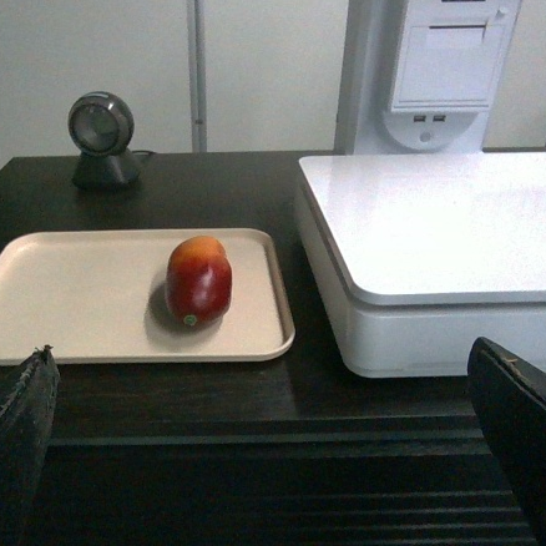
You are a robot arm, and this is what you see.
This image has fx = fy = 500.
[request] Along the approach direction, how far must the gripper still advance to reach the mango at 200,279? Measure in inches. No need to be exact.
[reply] 11 inches.
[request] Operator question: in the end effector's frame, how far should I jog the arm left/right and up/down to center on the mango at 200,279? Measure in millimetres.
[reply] Left 21 millimetres / down 164 millimetres.
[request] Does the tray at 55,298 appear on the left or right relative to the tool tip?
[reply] Left.
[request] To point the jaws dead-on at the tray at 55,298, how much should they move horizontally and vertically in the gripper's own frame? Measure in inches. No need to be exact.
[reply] Left 7 inches / down 9 inches.
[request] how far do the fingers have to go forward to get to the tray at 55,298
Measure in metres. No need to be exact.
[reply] 0.33 metres.
